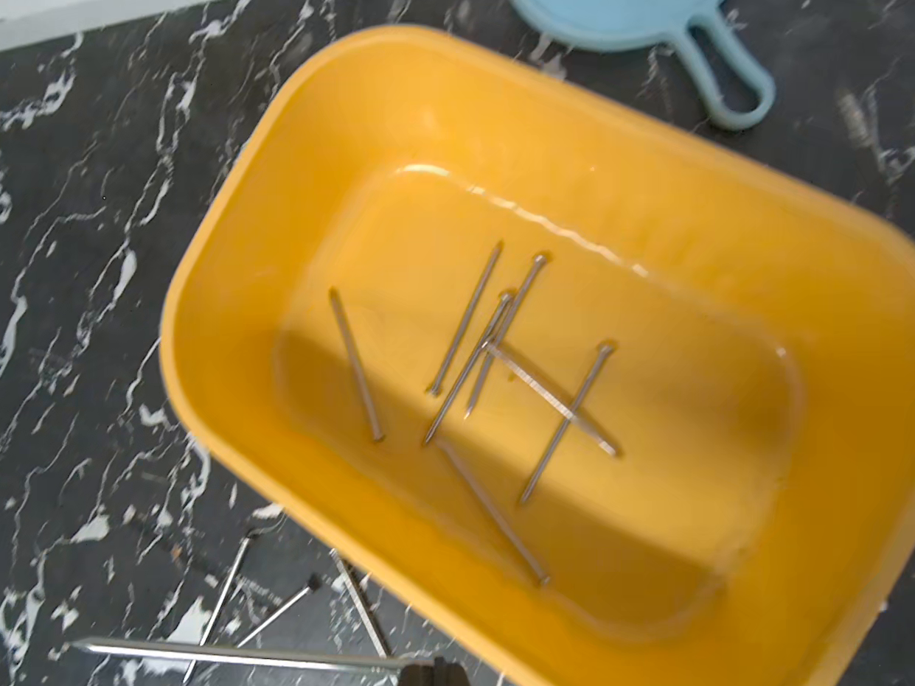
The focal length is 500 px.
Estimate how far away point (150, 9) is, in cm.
29.2
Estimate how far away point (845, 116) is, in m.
0.21
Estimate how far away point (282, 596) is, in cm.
23.6
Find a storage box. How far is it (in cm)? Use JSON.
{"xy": [859, 572], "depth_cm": 13.9}
